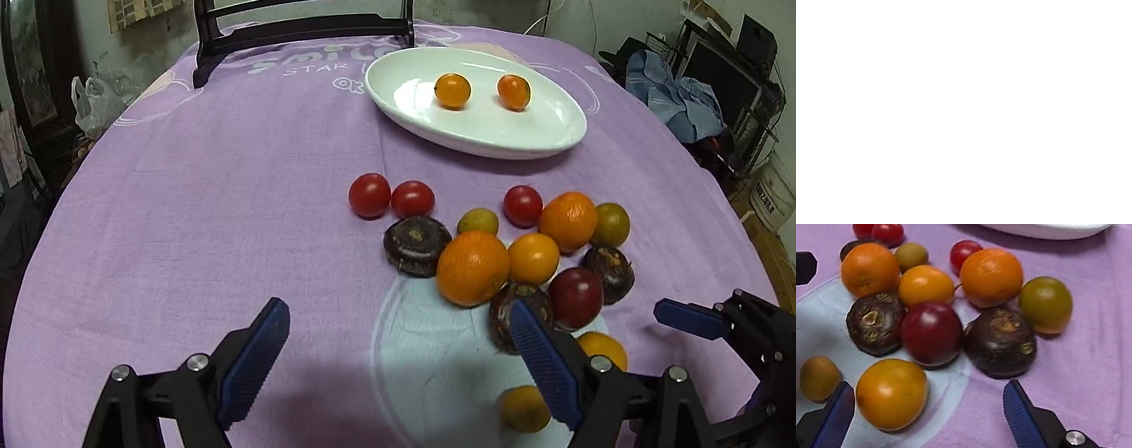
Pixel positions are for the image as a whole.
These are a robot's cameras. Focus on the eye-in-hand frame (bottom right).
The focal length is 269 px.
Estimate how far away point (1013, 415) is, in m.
0.11
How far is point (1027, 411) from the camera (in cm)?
9.1
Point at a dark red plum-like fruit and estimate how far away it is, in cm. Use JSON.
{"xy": [932, 333], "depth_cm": 15.1}
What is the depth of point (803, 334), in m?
0.19
